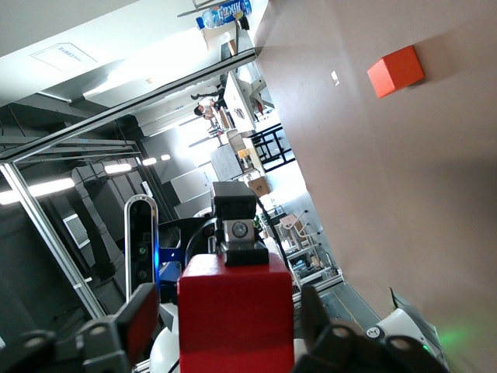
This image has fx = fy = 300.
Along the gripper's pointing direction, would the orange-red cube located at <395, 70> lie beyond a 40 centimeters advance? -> no
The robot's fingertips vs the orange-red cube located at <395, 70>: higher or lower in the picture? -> lower
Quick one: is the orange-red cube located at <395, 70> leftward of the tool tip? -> no
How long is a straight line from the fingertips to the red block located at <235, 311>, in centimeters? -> 0.8
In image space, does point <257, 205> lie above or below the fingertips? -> above
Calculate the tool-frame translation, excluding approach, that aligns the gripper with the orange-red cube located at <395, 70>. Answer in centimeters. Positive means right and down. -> 22.0, -19.5
